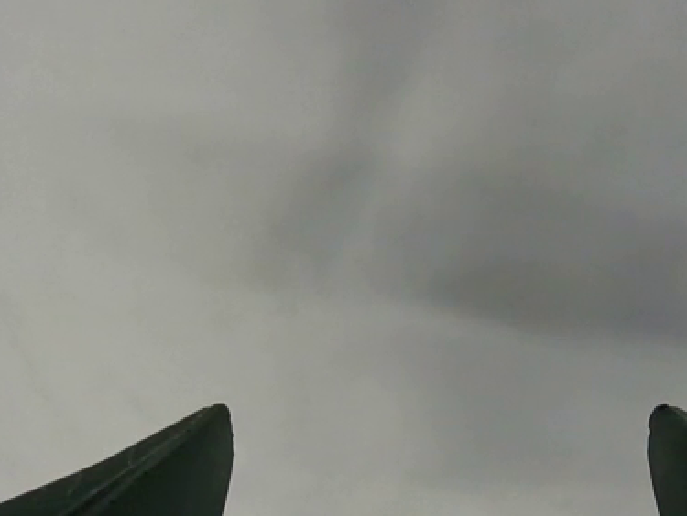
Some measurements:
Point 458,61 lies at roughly 6 inches from the camera.
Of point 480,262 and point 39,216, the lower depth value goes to point 480,262.
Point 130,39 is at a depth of 7 inches.
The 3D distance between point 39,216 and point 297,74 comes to 4 inches.
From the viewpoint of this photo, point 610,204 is 6 inches away.
